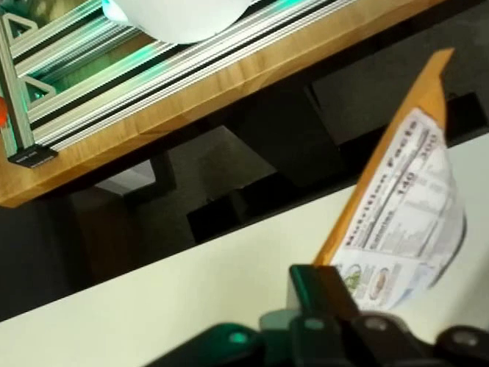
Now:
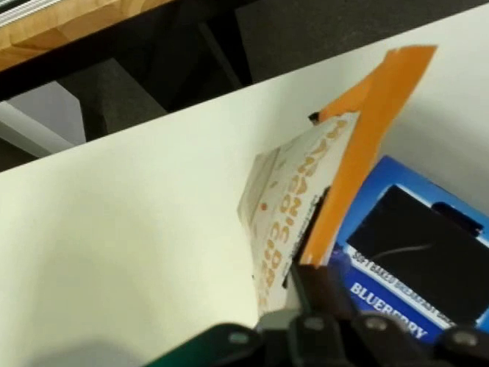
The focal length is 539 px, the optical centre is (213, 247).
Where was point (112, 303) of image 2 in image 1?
out of view
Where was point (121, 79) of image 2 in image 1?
hidden
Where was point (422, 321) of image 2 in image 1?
out of view
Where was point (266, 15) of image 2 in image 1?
hidden
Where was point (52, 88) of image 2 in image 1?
hidden
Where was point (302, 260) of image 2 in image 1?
moved
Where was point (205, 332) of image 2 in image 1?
on the gripper
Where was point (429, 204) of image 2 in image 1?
out of view
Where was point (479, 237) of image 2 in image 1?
out of view
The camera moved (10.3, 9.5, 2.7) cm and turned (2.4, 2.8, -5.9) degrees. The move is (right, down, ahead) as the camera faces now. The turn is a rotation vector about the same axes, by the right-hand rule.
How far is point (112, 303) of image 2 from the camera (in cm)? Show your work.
In image 1: out of view, so can't triangulate
Depth by eye ~ 42.7 cm
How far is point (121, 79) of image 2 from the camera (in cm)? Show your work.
In image 1: hidden, so can't triangulate
Depth by eye ~ 137.3 cm
